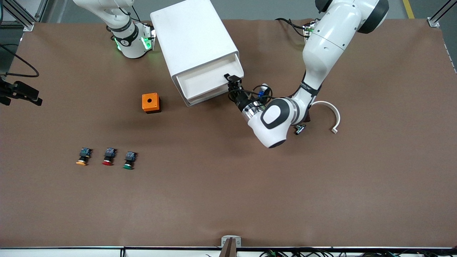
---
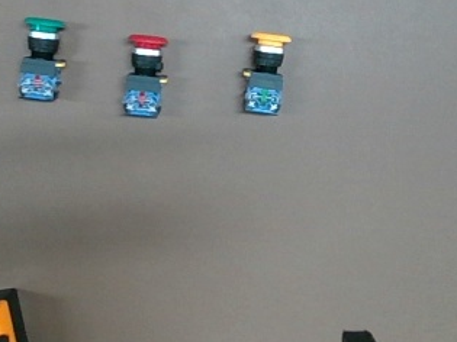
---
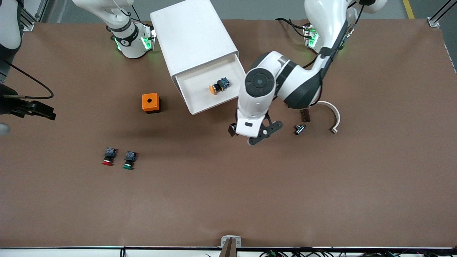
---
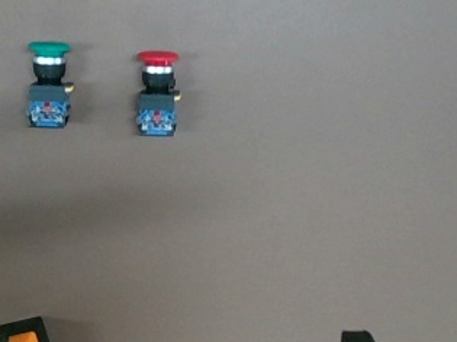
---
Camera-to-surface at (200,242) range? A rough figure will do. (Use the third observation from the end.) 60cm
